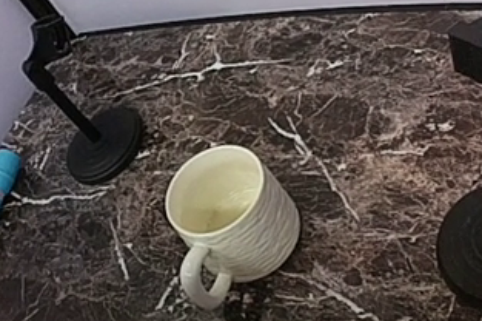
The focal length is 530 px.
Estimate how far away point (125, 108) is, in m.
0.677
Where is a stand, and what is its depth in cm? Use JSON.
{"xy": [105, 145], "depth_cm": 65.1}
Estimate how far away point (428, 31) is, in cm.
55.3
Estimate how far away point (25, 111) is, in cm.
82.0
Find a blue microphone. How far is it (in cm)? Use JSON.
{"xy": [6, 162], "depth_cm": 69.6}
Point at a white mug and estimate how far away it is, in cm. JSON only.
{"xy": [245, 246], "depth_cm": 42.5}
